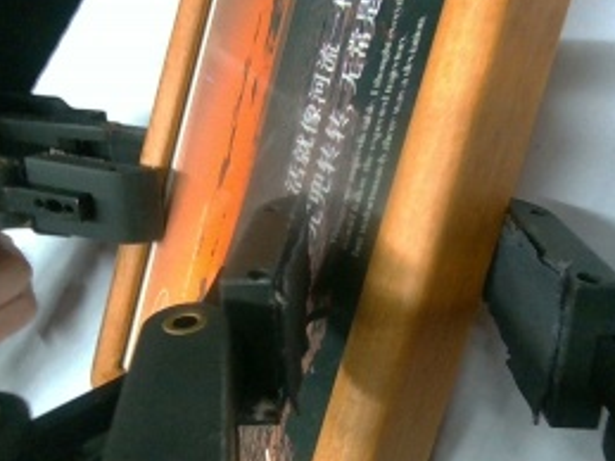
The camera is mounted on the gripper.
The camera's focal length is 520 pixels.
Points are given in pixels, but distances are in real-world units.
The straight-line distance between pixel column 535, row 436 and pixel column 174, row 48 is 14 centimeters.
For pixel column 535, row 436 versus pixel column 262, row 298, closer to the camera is pixel column 262, row 298.
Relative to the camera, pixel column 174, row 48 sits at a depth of 16 centimeters.
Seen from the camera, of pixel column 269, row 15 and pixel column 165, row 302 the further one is pixel column 165, row 302.
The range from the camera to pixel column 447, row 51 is 7 centimeters.
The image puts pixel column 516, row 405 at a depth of 11 centimeters.
